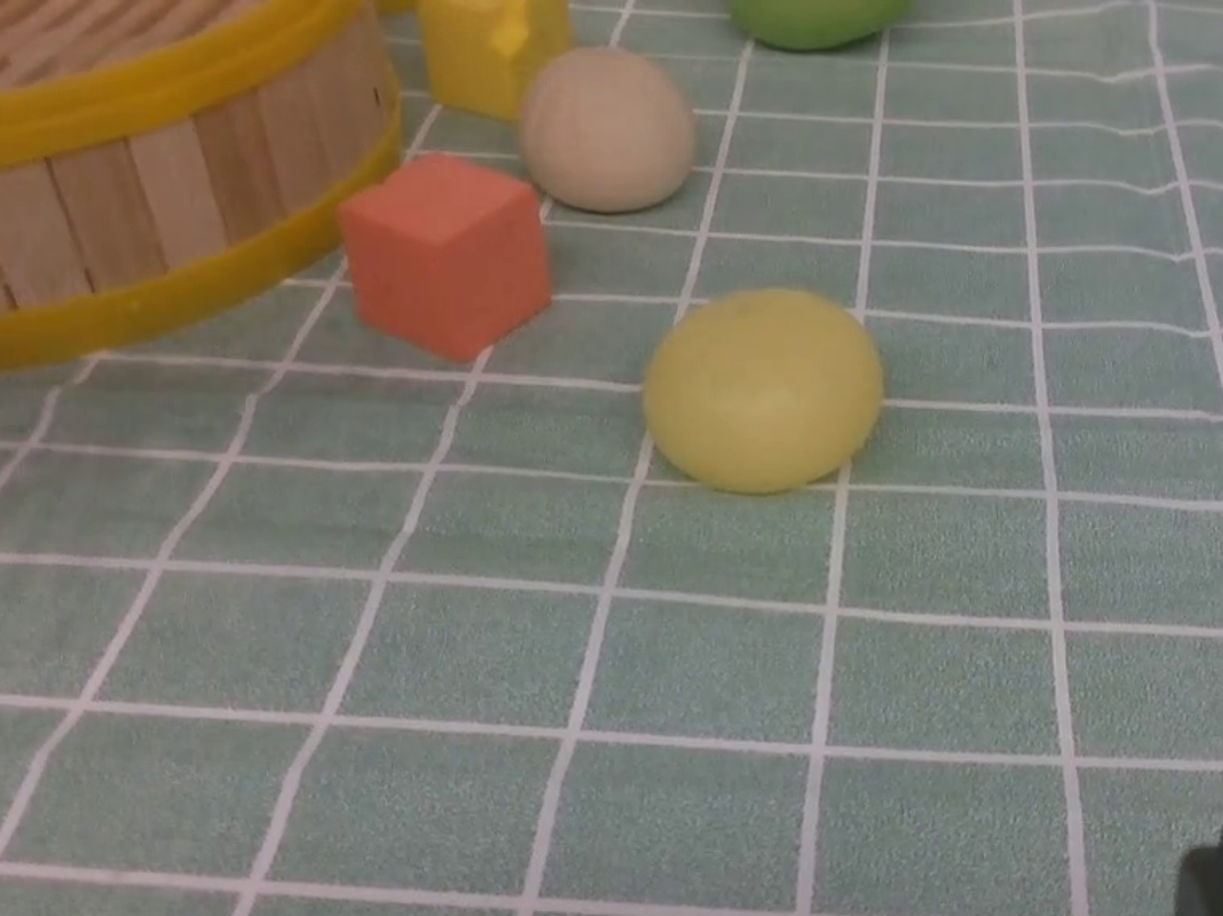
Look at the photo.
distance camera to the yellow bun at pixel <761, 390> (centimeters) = 30
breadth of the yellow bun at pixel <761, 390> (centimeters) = 5
